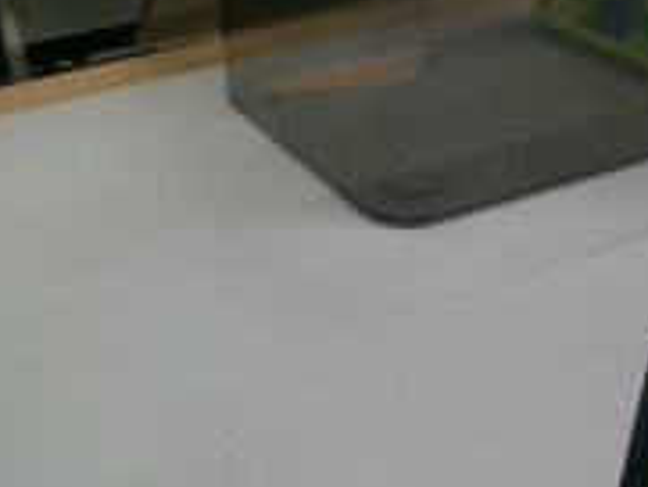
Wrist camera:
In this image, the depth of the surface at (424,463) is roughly 21.1 centimeters.
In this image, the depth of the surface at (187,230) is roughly 30.7 centimeters.
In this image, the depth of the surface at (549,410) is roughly 23.0 centimeters.
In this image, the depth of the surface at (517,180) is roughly 32.1 centimeters.
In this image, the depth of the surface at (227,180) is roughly 34.0 centimeters.
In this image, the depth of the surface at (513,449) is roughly 21.7 centimeters.
